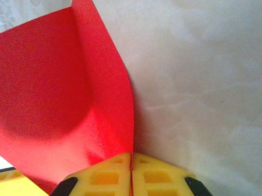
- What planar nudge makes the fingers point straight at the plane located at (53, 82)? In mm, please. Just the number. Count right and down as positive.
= -49, -38
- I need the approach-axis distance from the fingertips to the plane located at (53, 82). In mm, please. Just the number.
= 28
